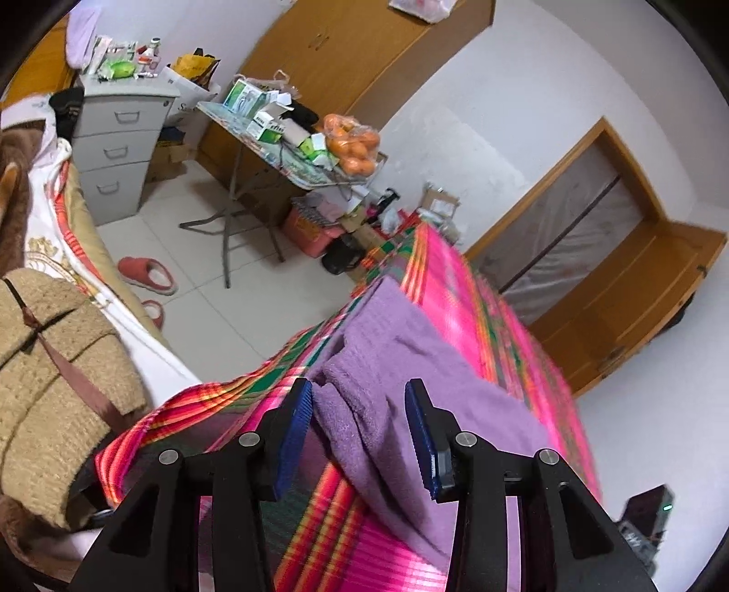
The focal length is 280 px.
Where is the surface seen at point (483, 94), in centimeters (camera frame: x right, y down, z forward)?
(75.8, -136.8, 123.2)

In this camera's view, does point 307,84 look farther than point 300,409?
Yes

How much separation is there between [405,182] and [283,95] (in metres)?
1.071

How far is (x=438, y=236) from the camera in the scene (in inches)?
26.11

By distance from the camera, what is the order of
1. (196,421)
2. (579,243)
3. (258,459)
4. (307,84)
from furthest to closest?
(579,243) > (307,84) > (196,421) > (258,459)

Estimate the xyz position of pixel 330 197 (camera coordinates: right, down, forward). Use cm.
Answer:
(-18.4, -65.8, 150.1)

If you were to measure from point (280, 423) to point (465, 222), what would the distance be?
181.4 cm

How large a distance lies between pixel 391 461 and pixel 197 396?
0.476ft

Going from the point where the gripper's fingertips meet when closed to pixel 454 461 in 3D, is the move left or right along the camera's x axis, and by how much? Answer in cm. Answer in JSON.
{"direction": "right", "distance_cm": 2.7}

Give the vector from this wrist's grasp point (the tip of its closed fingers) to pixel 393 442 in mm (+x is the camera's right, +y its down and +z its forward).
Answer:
(16, 32, 3)

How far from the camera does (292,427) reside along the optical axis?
8.3 centimetres

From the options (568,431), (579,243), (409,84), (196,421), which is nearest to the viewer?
(196,421)

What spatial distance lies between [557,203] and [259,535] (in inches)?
89.13

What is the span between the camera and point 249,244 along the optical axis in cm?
128.8

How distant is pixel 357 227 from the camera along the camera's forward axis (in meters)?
1.600

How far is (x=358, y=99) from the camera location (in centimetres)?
103.1

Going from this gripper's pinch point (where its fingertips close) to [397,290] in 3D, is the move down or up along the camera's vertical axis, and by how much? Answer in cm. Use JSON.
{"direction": "up", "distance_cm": 5.2}

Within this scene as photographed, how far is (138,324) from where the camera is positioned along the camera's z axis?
1.138 ft

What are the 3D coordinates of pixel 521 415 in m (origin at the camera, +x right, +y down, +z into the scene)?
(0.170, 0.110, 0.252)

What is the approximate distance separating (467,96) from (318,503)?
1.977 meters

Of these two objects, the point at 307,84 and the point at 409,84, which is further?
the point at 409,84

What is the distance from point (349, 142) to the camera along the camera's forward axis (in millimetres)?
952

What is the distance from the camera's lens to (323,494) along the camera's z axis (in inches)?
4.31

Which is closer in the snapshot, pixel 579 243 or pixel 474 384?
pixel 474 384

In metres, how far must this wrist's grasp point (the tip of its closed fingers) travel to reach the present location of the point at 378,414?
0.021

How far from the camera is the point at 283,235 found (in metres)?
1.529

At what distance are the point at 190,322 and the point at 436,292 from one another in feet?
2.740
